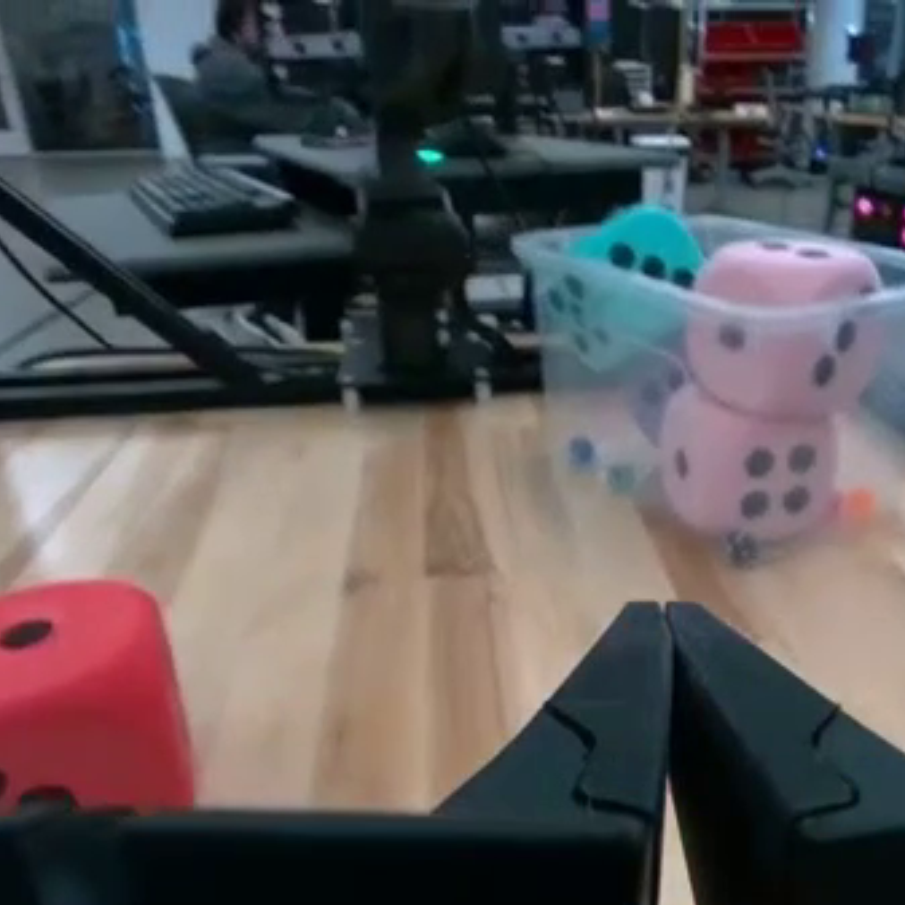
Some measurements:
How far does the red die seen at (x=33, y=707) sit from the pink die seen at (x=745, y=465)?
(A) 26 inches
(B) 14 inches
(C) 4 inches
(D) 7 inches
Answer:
(B)
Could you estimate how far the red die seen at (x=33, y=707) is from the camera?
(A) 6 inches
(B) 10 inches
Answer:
(B)
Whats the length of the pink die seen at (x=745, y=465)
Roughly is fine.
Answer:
4 inches
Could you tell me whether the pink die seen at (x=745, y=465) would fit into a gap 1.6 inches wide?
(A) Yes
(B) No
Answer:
(B)
